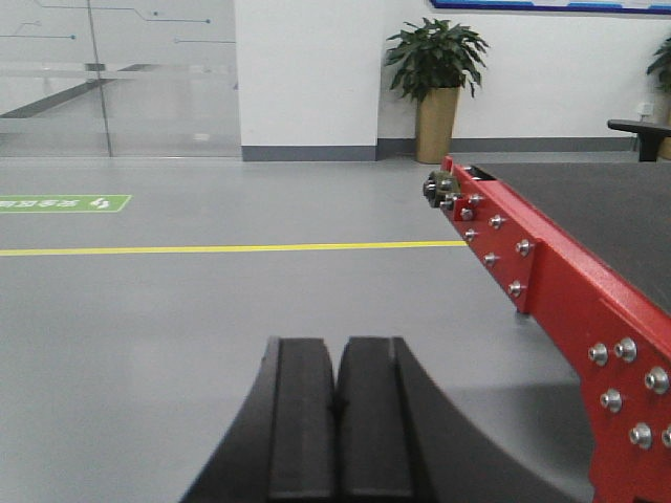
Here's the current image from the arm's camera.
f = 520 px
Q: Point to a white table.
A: I don't see any white table in this image.
